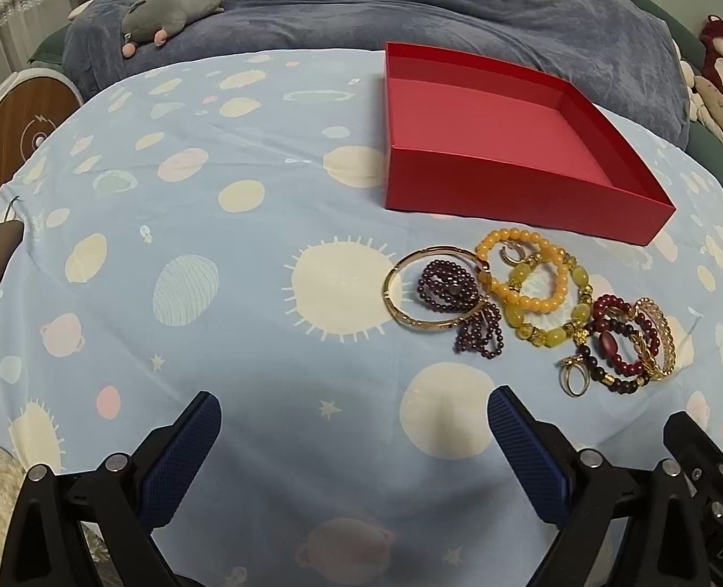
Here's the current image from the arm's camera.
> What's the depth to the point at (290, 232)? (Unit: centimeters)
around 20.0 centimeters
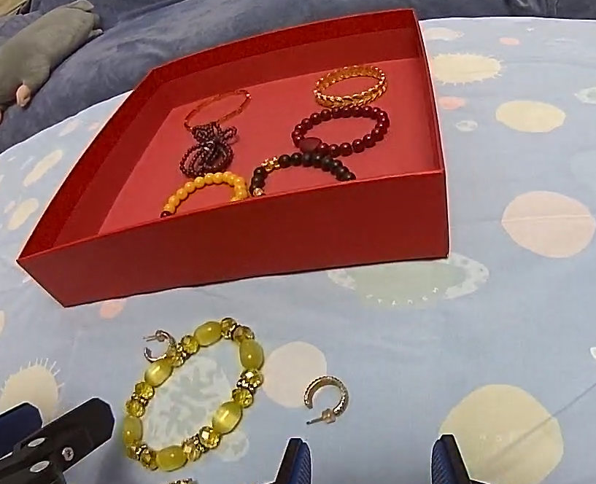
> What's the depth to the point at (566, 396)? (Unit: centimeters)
around 14.0 centimeters
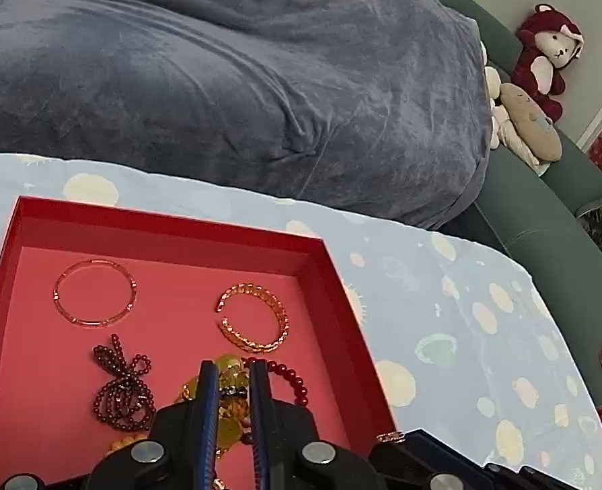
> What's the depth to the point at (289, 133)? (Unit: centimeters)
around 87.1 centimeters
